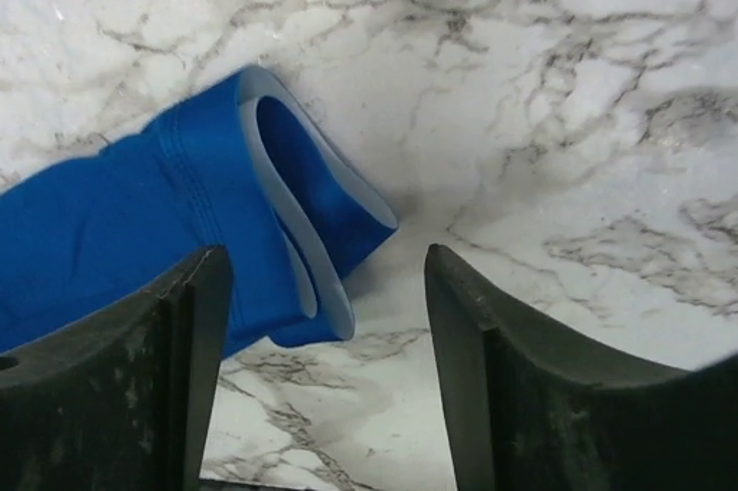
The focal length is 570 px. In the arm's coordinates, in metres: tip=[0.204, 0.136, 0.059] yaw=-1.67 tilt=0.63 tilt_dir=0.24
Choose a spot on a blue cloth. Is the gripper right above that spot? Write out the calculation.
Blue cloth: pixel (231, 169)
Where the gripper would land: (354, 221)
Offset right in the image ≈ -0.034 m
Offset up in the image ≈ 0.020 m
Image right, in the arm's axes = (cos(yaw), sin(yaw)) = (cos(-1.67), sin(-1.67)) = (-0.099, -0.995)
Image up, in the arm's axes = (-sin(yaw), cos(yaw)) = (0.995, -0.099)
Move = offset right × image right + offset up × image up = -0.034 × (-0.099, -0.995) + 0.020 × (0.995, -0.099) = (0.023, 0.032) m
Target = tip + move = (0.204, 0.136) + (0.023, 0.032) = (0.227, 0.168) m
Length of the move = √(0.023² + 0.032²) = 0.039 m
Lined up (within 0.02 m)? 0.039 ≥ 0.02, so no
